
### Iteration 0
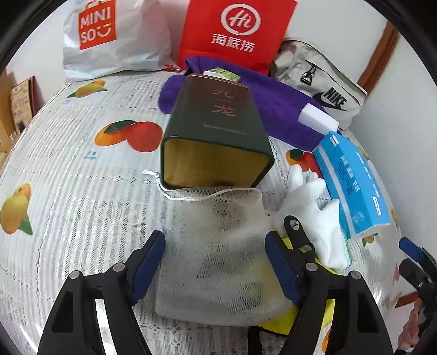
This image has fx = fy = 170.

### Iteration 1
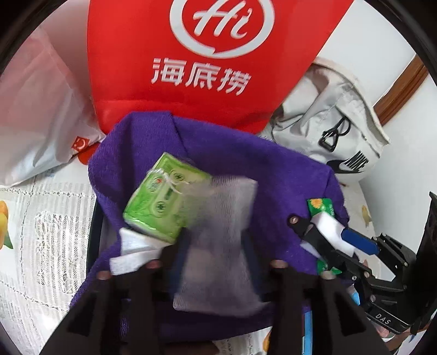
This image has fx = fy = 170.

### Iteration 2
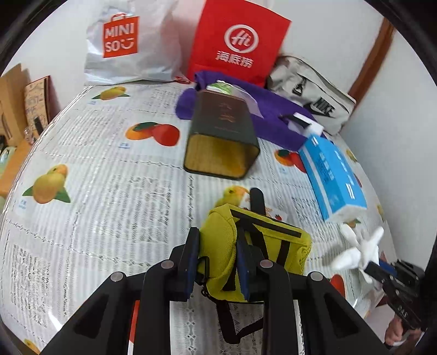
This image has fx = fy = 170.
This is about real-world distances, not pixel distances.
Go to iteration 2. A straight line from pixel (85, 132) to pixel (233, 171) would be 24 cm long.
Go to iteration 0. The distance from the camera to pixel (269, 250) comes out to 10 cm.
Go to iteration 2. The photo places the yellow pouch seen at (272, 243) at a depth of 13 cm.
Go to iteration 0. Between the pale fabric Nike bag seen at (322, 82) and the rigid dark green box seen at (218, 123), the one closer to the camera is the rigid dark green box.
